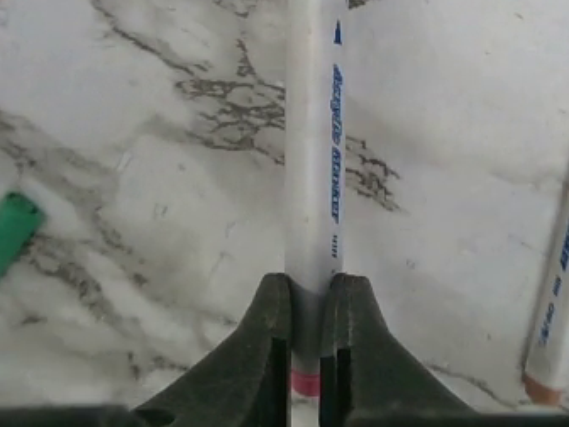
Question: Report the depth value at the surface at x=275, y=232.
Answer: about 19.3 cm

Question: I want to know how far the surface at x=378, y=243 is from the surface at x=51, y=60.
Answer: about 10.5 cm

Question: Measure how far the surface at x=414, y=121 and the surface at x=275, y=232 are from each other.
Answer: about 5.1 cm

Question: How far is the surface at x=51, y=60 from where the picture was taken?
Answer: about 19.2 cm

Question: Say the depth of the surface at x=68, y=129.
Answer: about 19.5 cm

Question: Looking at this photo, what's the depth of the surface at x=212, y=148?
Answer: about 19.1 cm

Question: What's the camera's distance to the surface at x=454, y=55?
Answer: about 17.8 cm

